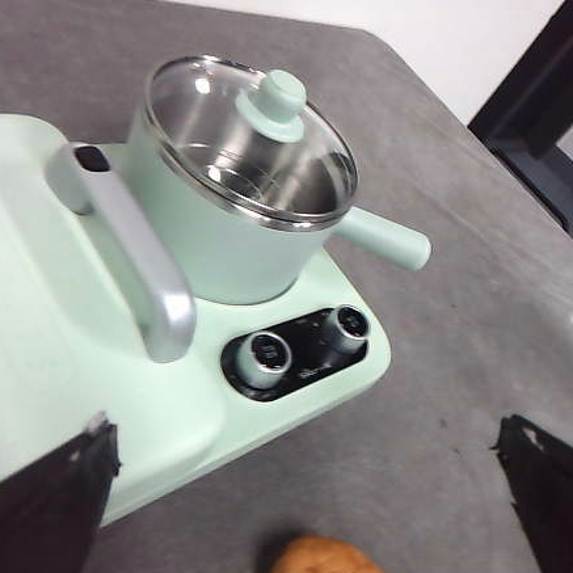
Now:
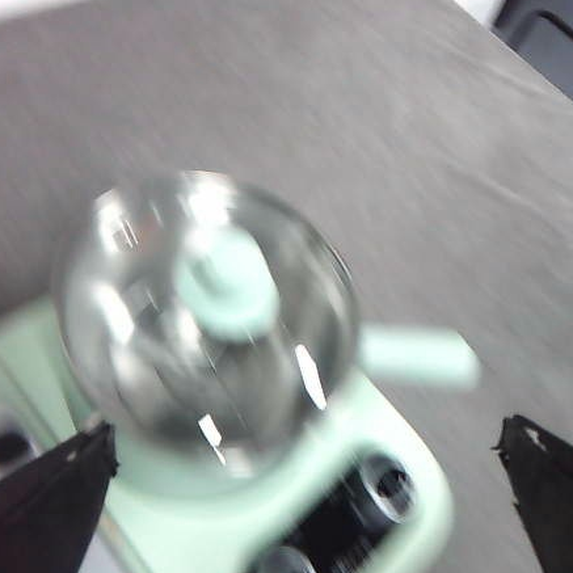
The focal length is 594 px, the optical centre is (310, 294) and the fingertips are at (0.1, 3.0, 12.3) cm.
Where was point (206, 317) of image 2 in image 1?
[253, 122]
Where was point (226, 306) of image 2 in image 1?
[269, 118]
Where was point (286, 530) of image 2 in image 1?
[267, 325]
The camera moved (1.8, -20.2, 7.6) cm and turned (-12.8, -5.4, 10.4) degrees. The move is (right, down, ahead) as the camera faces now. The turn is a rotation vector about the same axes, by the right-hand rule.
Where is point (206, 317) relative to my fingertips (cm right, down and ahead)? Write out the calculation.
In image 1: (253, 122)
Lens distortion: small
With the camera's turn undone = (253, 122) rotated by (12.8, 5.4, -10.4) degrees = (261, -22)
Parallax in y = -22 − 317 = -339 px
Pixels from centre = -22 − 294 = -316 px
Depth = (focal length × move down − pixels from centre × move ahead) ÷ parallax = (594 × (-20.2) − (-316) × 7.6) ÷ (-339) = (-11998.8 − (-2401.6)) ÷ (-339) = -9597.2 ÷ (-339) = 28.3 cm
Right of the camera = (x − centre x) × depth ÷ focal length = (206 − 310) × 28.3 ÷ 594 = -5.0 cm
Down from the camera = (y − centre y) × depth ÷ focal length = (317 − 294) × 28.3 ÷ 594 = 1.1 cm
Offset = (right, down, depth) − fingertips = (-5.0, 1.1, 28.3) − (0.1, 3.0, 12.3) = (-5.1, -1.9, 16.0) cm
Would closing now pinch that exact spot? no
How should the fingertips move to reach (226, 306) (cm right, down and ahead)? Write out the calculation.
In image 1: (269, 118)
Lens distortion: small
With the camera's turn undone = (269, 118) rotated by (12.8, 5.4, -10.4) degrees = (277, -31)
Parallax in y = -31 − 306 = -337 px
Pixels from centre = -31 − 294 = -325 px
Depth = (focal length × move down − pixels from centre × move ahead) ÷ parallax = (594 × (-20.2) − (-325) × 7.6) ÷ (-337) = (-11998.8 − (-2470)) ÷ (-337) = -9528.8 ÷ (-337) = 28.3 cm
Right of the camera = (x − centre x) × depth ÷ focal length = (226 − 310) × 28.3 ÷ 594 = -4.0 cm
Down from the camera = (y − centre y) × depth ÷ focal length = (306 − 294) × 28.3 ÷ 594 = 0.6 cm
Offset = (right, down, depth) − fingertips = (-4.0, 0.6, 28.3) − (0.1, 3.0, 12.3) = (-4.1, -2.4, 16.0) cm
Would closing now pinch that exact spot? no
